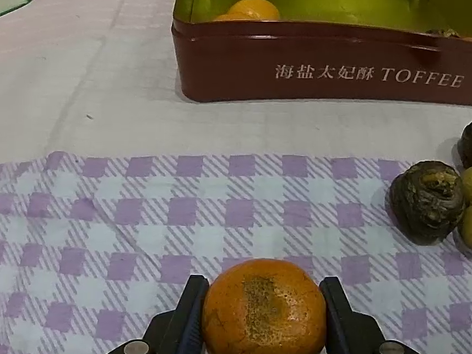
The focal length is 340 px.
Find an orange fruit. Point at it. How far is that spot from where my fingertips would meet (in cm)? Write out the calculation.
Where the fingertips would meet: at (261, 284), depth: about 13.1 cm
Orange fruit: at (261, 309), depth: about 9.4 cm
Ahead = object depth - fingertip depth = 9.4 - 13.1 = -3.7 cm
Right of the fingertips: about 0.0 cm
Down from the fingertips: about -0.2 cm
Straight-line distance = sqrt(ahead^2 + right^2 + down^2) = sqrt((-3.7)^2 + 0.0^2 + (-0.2)^2) = 3.7 cm
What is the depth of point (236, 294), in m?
0.097
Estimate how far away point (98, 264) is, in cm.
13.6
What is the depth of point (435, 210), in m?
0.136
